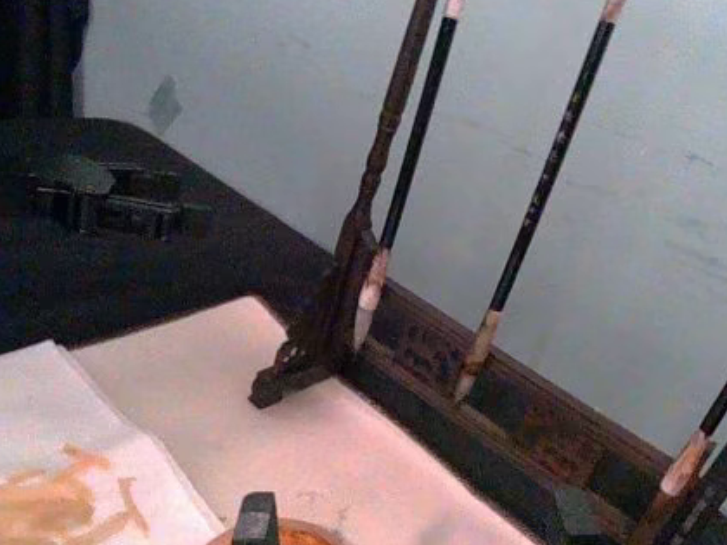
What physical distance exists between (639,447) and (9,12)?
0.910 metres

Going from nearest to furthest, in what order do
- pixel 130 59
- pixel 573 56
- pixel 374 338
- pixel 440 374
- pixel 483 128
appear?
pixel 440 374 < pixel 374 338 < pixel 573 56 < pixel 483 128 < pixel 130 59

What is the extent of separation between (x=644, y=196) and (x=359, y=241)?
0.686 feet

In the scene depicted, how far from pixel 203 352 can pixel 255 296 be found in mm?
89

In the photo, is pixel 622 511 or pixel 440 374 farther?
pixel 440 374

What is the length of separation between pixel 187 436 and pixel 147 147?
51.4 centimetres

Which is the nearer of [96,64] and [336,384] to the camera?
[336,384]

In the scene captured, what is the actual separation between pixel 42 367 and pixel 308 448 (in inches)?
7.16

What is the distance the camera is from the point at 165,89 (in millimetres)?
852

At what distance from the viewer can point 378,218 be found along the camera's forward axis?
2.139ft

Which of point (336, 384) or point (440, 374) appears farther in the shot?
point (336, 384)

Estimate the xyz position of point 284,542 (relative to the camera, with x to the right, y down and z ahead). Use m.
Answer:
(-0.041, 0.141, 0.351)

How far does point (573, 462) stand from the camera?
371 millimetres

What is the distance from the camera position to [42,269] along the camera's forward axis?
552 mm

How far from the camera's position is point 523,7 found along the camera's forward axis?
51.3cm

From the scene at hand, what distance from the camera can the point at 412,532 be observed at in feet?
1.306

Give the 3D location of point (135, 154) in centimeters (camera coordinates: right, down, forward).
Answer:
(-26.8, -13.9, 81.6)

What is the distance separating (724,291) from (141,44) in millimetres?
729

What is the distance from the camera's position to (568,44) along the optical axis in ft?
1.624

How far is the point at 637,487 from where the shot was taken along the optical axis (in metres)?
0.346

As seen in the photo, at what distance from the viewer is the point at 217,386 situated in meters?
0.475

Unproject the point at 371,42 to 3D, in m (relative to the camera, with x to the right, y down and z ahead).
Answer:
(0.007, -0.207, 0.619)

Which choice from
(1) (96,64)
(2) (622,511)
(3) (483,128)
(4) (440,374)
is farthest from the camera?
(1) (96,64)
